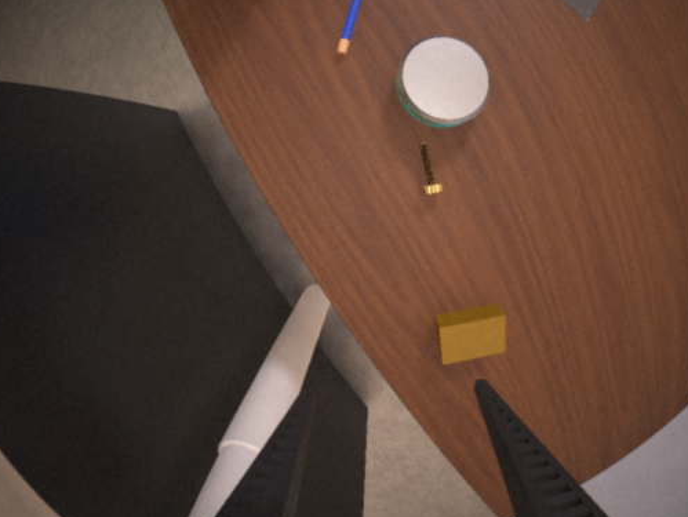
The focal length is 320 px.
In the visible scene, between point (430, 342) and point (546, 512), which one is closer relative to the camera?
point (546, 512)

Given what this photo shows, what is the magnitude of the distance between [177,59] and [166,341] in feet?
3.017

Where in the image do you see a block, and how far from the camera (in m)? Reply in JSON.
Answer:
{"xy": [470, 332], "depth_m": 0.306}

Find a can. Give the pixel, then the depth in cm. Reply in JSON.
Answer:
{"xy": [443, 82], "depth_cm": 23.9}

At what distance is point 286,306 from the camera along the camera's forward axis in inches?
40.35

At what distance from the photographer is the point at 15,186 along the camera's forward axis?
0.318m

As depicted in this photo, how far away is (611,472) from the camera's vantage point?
0.390m

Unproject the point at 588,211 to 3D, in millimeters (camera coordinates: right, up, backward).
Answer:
(269, 49, -285)

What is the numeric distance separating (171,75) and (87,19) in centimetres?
68.6

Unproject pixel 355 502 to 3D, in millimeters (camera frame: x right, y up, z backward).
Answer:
(12, -661, -709)

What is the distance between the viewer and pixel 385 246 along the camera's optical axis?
0.321 meters

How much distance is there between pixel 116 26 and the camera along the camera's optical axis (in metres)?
0.838

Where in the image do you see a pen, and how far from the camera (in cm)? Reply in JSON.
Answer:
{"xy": [356, 0], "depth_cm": 24.6}

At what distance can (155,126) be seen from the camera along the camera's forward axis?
2.516 feet

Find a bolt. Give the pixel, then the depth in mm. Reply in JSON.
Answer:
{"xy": [429, 173], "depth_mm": 285}

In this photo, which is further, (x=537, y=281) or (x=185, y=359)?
(x=185, y=359)

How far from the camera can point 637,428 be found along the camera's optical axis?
0.368 meters

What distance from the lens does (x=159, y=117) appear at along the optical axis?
0.800 meters

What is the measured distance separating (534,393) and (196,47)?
23.35 inches

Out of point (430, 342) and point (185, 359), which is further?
point (185, 359)

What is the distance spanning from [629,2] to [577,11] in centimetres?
10.9
